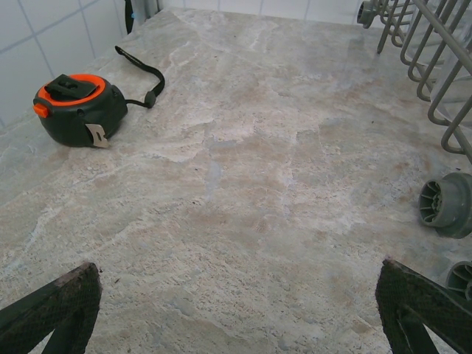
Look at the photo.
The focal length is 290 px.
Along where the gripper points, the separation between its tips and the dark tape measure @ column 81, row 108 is 122mm.
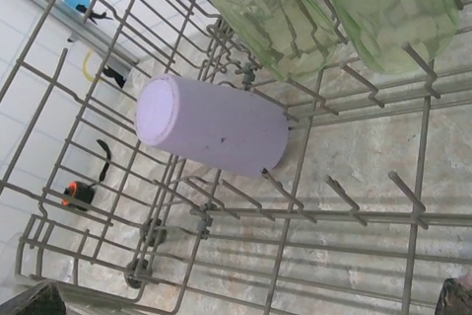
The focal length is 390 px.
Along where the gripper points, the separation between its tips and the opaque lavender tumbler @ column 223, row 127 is 232mm.
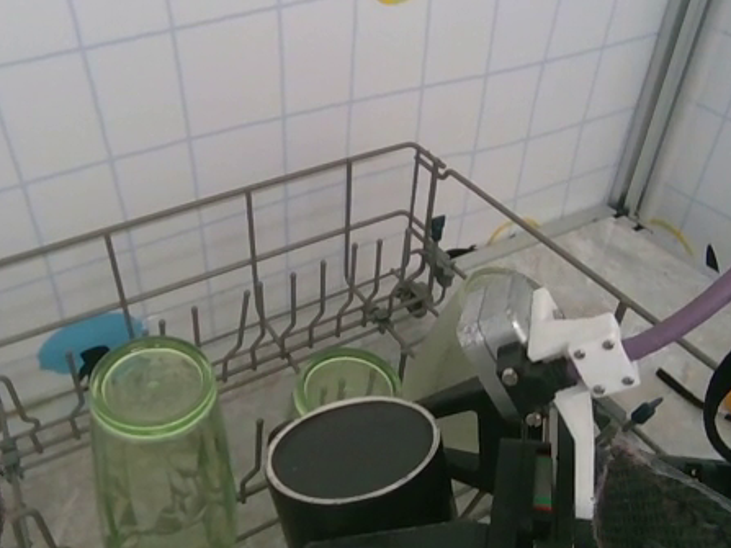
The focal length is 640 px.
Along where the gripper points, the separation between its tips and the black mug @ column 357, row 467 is 129mm.
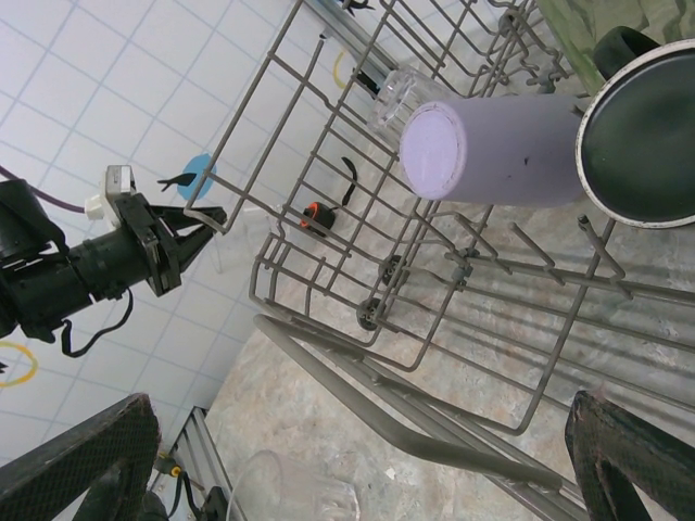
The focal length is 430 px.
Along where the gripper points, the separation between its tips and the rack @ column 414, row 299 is 313mm.
